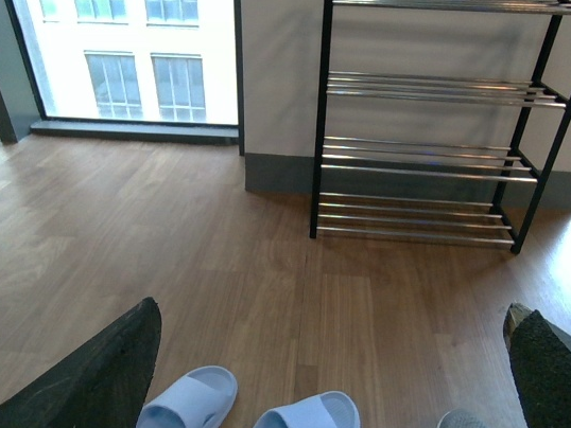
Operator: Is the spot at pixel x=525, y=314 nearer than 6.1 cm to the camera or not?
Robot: No.
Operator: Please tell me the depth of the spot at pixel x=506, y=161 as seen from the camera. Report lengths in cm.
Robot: 110.6 cm or so.
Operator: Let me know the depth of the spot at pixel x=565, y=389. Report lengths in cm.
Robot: Roughly 7.6 cm from the viewpoint.
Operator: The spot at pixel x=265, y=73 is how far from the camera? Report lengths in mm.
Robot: 1048 mm, roughly.
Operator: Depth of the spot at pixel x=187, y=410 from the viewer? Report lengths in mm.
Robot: Estimated at 564 mm.
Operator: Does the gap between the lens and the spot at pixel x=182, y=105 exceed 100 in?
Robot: No.
